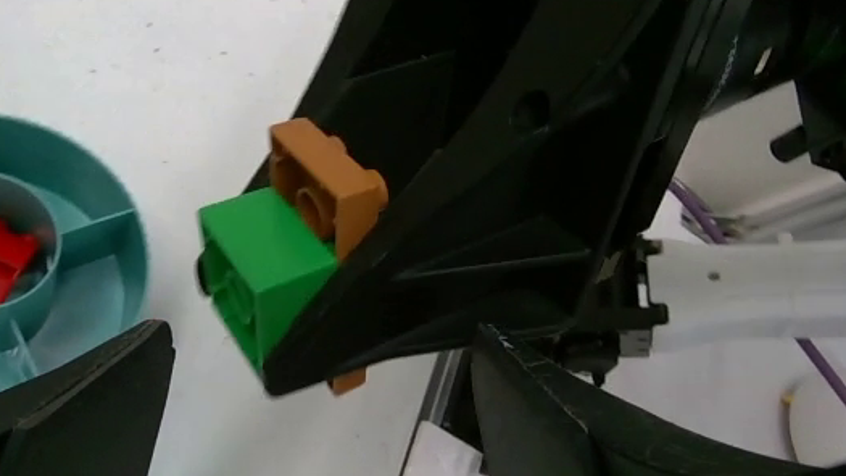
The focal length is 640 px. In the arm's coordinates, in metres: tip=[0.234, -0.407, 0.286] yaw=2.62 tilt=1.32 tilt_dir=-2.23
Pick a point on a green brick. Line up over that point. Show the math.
Green brick: at (265, 263)
Where the gripper would land: (318, 337)
Offset right in the image ≈ -0.020 m
Offset up in the image ≈ 0.009 m
Image right, in the arm's axes = (cos(yaw), sin(yaw)) = (cos(2.62), sin(2.62)) = (-0.867, 0.498)
Image up, in the arm's axes = (-sin(yaw), cos(yaw)) = (-0.498, -0.867)
Move = offset right * image right + offset up * image up = -0.020 * (-0.867, 0.498) + 0.009 * (-0.498, -0.867) = (0.013, -0.018) m
New position = tip + move = (0.234, -0.407) + (0.013, -0.018) = (0.247, -0.425) m
Length of the move = sqrt(0.013^2 + (-0.018)^2) = 0.022 m
Lined up before moving (within 0.02 m)? 0.022 >= 0.02, so no
